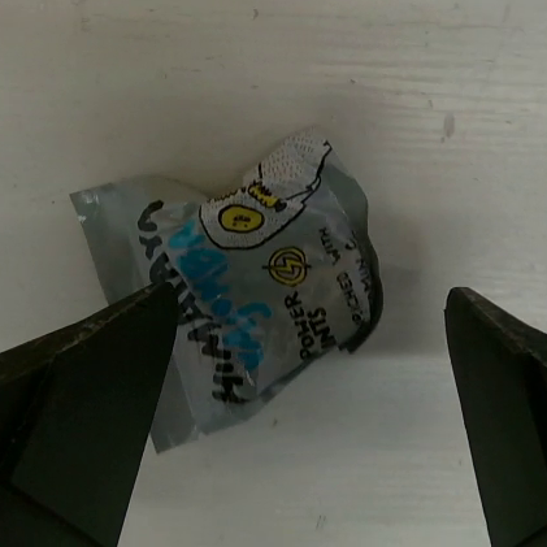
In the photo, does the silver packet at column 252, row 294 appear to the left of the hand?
yes
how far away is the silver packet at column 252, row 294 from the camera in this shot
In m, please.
0.157
